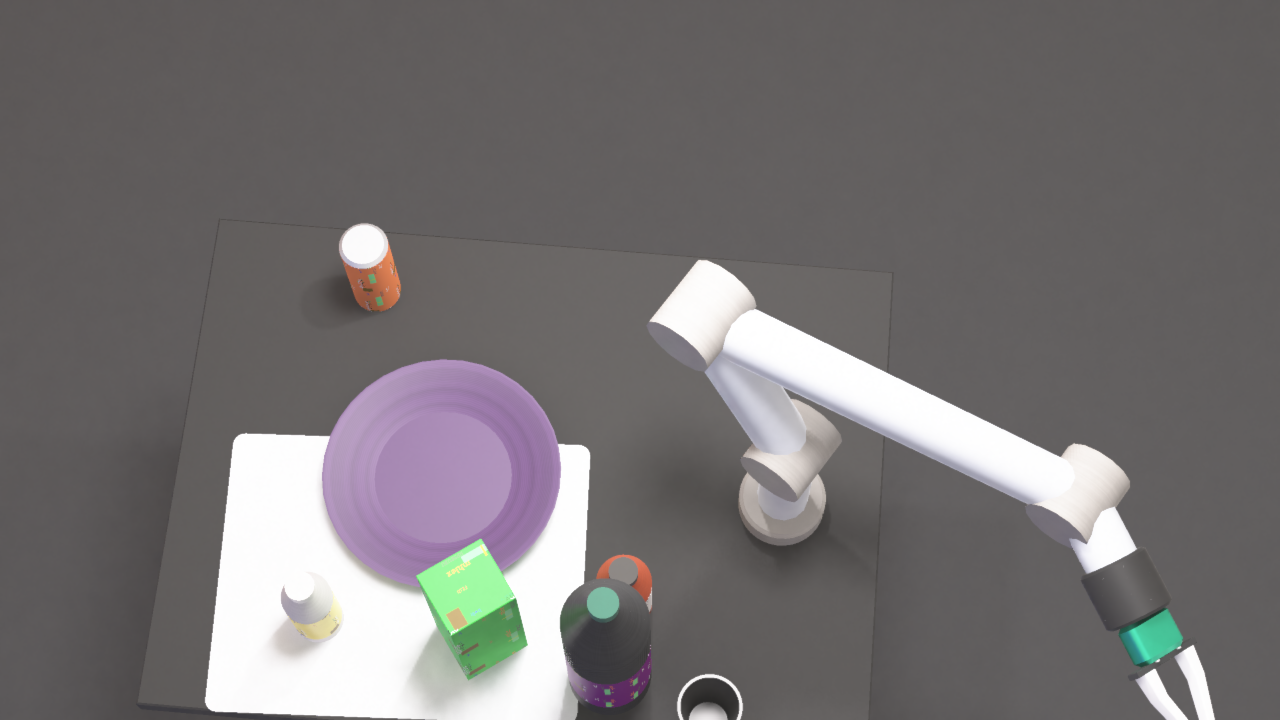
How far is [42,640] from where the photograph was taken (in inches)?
124.44

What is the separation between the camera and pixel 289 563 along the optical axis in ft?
7.731

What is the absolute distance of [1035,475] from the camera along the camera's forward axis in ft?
6.871

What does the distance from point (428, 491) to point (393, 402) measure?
0.109m

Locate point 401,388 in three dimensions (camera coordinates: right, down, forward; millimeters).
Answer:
(-264, 32, 2408)

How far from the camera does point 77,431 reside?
10.733 feet

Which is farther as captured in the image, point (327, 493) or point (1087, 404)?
point (1087, 404)

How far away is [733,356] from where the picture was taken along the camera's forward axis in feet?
6.664

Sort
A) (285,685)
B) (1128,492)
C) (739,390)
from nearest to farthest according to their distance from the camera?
(739,390) < (285,685) < (1128,492)

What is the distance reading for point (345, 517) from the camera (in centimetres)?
235.5

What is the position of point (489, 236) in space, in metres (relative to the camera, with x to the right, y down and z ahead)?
(-0.233, -0.191, 3.377)

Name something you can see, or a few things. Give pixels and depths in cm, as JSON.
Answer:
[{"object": "plate", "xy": [440, 468], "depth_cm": 238.8}, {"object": "box", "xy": [474, 609], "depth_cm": 212.4}]

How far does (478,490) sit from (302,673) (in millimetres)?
271

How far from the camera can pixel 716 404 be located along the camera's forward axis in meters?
2.416

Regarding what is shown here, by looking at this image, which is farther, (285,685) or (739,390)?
(285,685)

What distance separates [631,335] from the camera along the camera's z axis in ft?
8.023

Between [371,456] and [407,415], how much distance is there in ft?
0.199

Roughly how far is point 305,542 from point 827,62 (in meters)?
1.459
